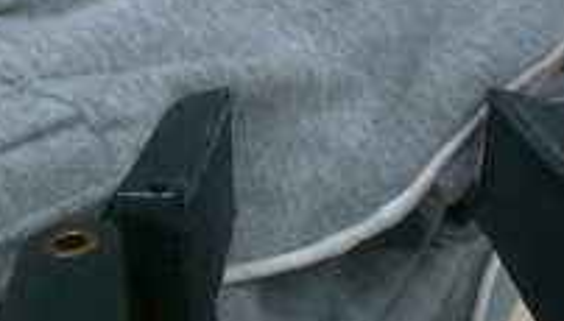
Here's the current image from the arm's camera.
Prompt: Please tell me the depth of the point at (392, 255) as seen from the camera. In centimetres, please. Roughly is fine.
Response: about 12 cm

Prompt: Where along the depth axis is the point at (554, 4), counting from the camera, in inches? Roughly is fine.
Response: about 4 in

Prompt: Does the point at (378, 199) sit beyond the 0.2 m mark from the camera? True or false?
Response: false

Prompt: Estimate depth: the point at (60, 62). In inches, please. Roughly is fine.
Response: about 4 in

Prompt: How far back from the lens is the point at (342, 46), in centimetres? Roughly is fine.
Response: about 11 cm

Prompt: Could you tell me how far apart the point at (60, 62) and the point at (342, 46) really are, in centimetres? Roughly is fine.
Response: about 5 cm

